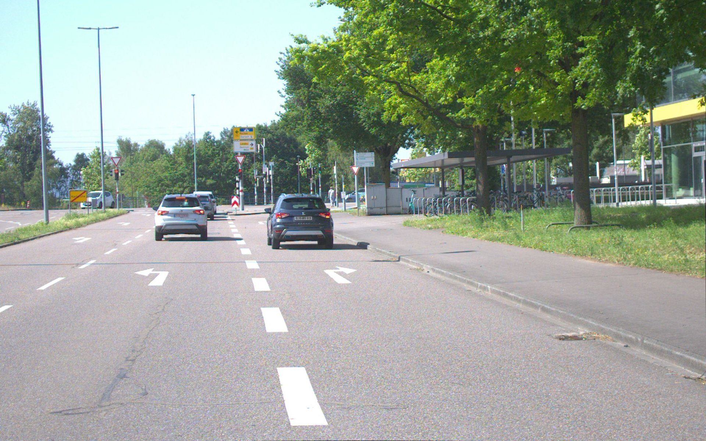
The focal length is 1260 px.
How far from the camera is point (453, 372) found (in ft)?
35.5

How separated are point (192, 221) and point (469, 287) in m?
21.6

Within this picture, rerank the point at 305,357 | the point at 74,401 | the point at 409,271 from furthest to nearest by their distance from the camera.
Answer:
the point at 409,271, the point at 305,357, the point at 74,401

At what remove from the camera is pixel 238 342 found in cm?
1317

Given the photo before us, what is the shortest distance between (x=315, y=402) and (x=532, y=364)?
2752mm

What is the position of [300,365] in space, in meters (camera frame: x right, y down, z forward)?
(-0.45, 1.33, 11.30)

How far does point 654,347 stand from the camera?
39.7ft

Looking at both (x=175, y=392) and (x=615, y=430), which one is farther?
(x=175, y=392)

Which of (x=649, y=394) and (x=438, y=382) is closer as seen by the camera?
(x=649, y=394)

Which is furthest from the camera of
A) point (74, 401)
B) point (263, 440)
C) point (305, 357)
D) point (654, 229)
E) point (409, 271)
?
point (654, 229)

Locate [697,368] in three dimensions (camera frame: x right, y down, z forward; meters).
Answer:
(3.01, 1.31, 10.93)

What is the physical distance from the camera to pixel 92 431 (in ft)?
26.8

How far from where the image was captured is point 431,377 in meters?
10.6

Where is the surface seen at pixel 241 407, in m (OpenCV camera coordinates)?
(-0.79, 1.37, 9.09)

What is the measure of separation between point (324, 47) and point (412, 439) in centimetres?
3599

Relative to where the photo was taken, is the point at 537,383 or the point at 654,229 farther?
the point at 654,229

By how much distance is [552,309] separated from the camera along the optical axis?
1600 centimetres

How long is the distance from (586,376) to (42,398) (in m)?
4.48

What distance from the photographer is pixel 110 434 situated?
26.5 feet

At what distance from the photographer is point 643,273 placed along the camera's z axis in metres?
20.0

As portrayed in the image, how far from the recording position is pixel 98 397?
962 centimetres

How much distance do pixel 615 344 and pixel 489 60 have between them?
817 inches

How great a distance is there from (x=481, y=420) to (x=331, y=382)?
6.57 ft
